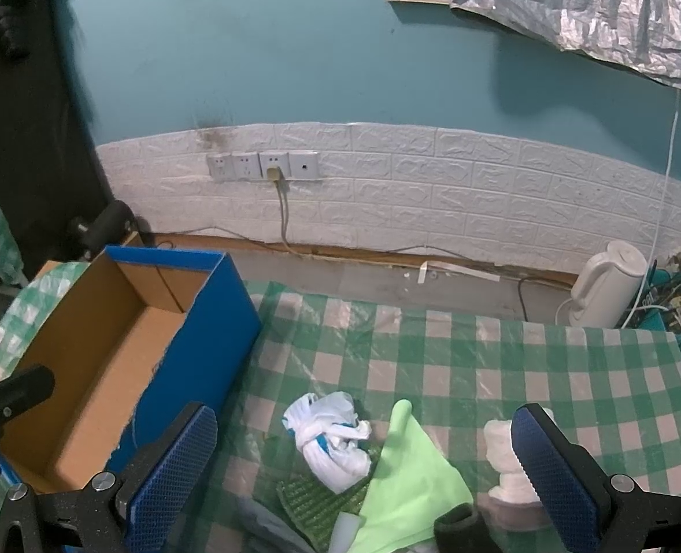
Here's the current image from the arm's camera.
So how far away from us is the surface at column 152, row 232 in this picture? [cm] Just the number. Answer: 121.2
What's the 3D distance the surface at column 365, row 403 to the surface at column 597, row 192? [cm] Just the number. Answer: 78.7
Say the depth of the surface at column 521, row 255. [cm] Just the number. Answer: 90.5
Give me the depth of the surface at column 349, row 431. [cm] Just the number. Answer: 27.2
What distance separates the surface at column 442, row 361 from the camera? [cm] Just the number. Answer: 37.5
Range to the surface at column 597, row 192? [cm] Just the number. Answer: 70.5
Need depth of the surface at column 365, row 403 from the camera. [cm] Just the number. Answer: 35.0
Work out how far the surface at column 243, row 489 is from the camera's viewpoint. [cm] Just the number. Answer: 27.8
